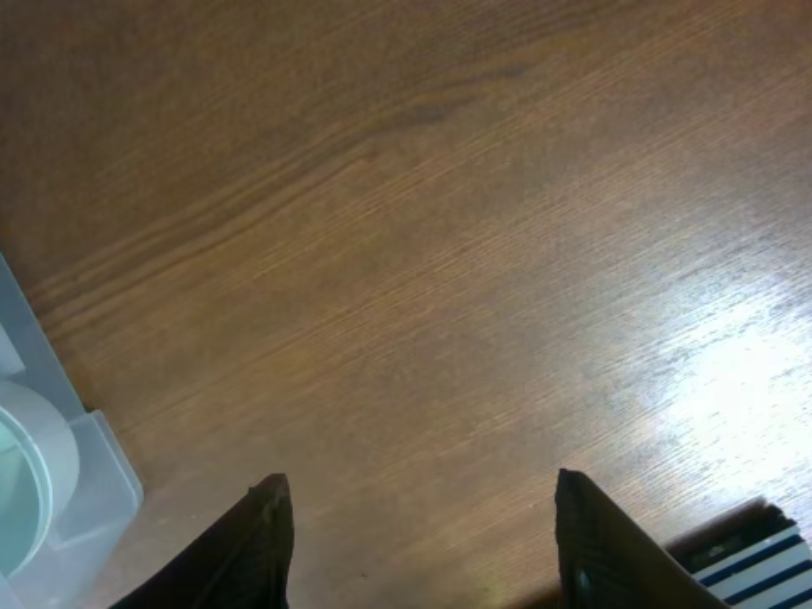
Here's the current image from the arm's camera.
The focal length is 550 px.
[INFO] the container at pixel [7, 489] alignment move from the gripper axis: 247 mm to the left; 170 mm down
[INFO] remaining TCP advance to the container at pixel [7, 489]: 181 mm
